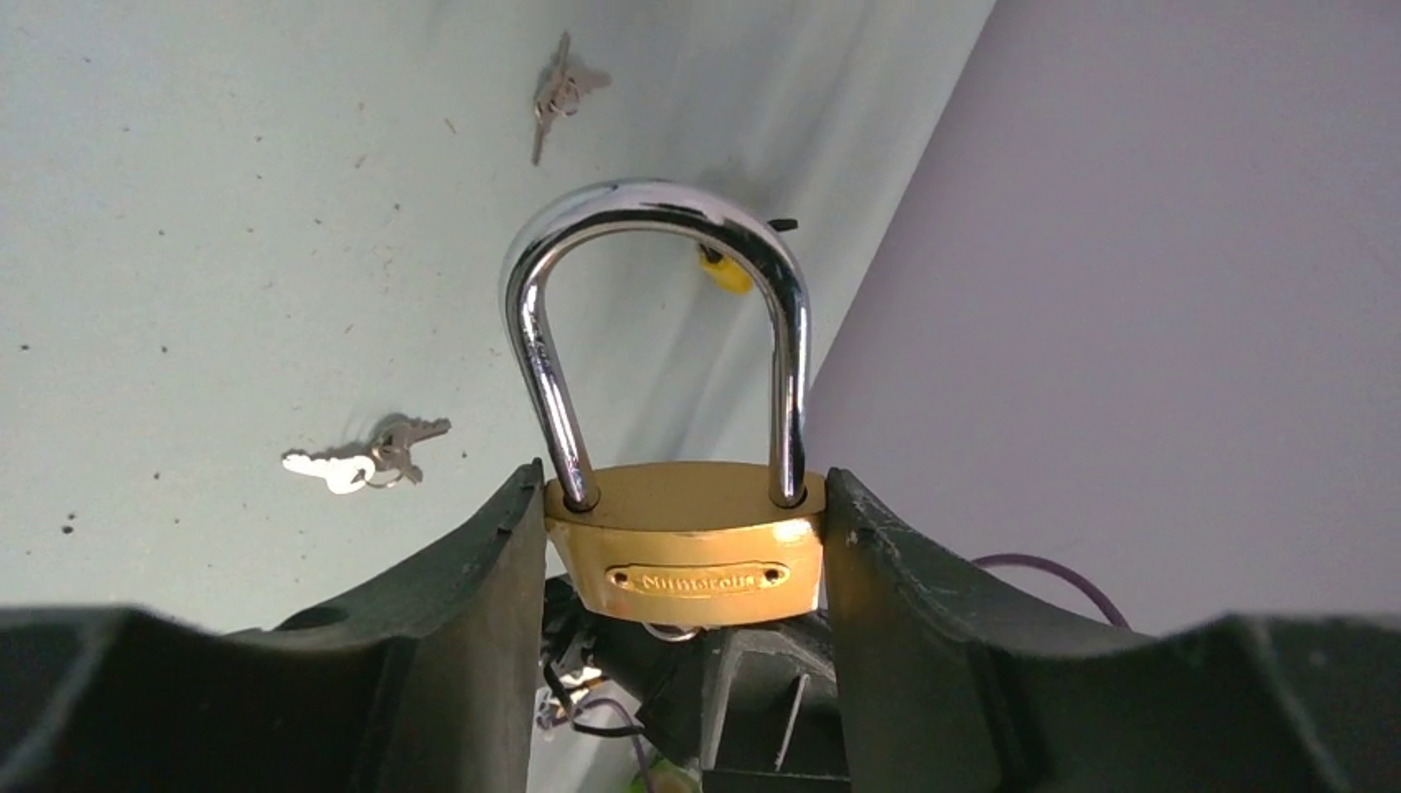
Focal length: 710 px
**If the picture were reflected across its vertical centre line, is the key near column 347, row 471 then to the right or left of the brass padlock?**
Right

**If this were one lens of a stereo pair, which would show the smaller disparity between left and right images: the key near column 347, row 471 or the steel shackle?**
The key

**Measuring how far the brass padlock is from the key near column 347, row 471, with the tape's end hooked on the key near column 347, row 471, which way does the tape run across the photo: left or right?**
Right

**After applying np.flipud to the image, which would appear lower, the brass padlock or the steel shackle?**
The steel shackle

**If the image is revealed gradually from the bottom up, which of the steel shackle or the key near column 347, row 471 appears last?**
The steel shackle

